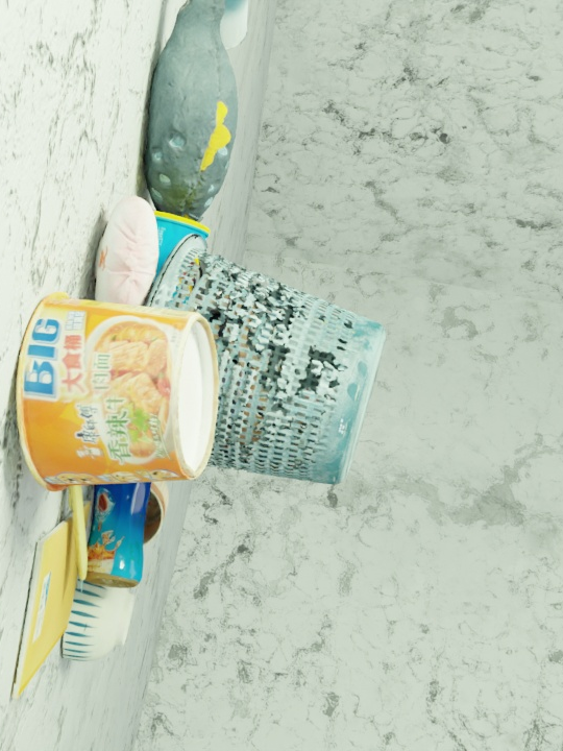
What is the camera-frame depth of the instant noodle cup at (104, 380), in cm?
70.2
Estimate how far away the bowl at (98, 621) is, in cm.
110.5
